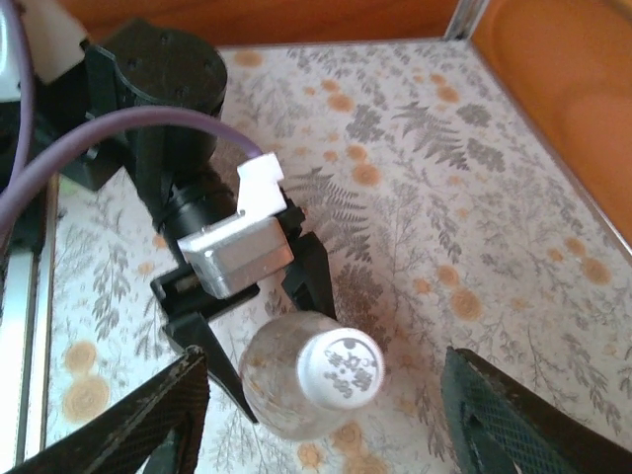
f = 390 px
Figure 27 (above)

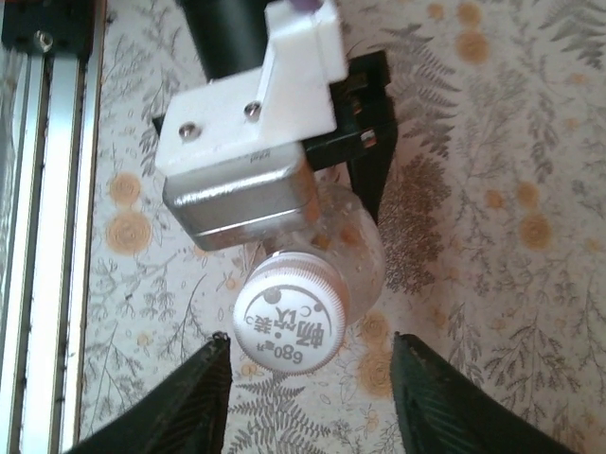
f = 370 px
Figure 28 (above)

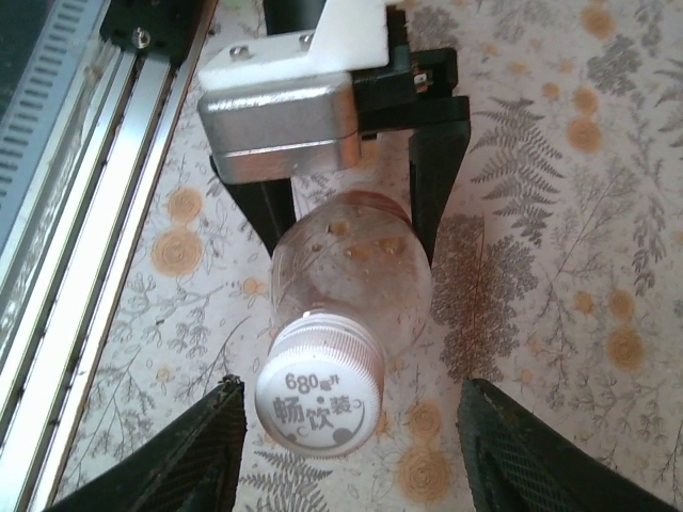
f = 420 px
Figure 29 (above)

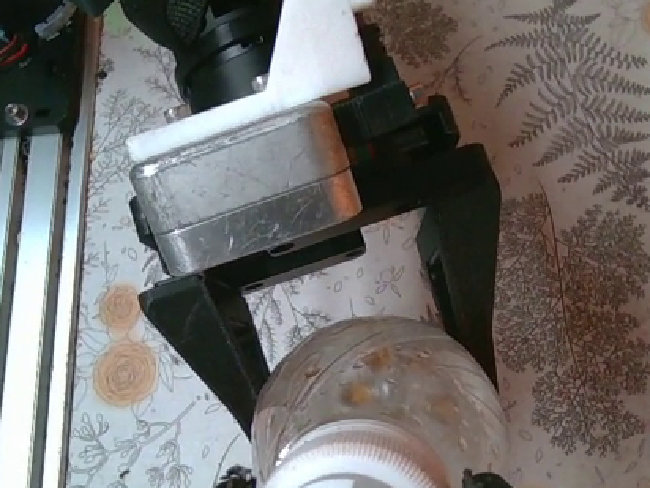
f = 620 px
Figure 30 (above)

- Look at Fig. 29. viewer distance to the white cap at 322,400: 9 cm
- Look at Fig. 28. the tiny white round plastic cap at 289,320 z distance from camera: 9 cm
